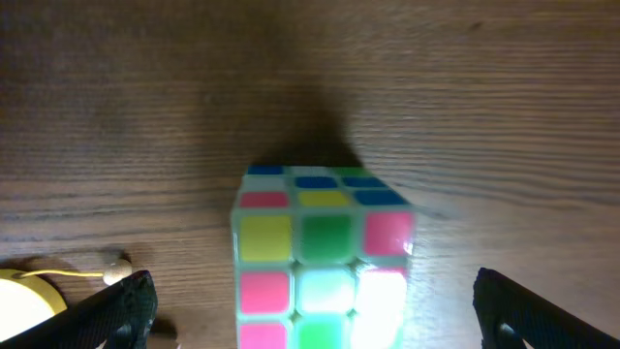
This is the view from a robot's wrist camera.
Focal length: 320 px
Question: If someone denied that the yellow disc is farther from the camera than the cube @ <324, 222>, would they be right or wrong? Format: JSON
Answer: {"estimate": "wrong"}

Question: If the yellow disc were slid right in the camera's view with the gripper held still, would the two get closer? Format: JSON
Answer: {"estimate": "yes"}

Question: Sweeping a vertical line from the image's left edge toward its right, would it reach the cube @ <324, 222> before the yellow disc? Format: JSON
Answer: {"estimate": "no"}

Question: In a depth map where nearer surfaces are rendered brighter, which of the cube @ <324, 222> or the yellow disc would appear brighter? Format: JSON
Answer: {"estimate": "the cube"}

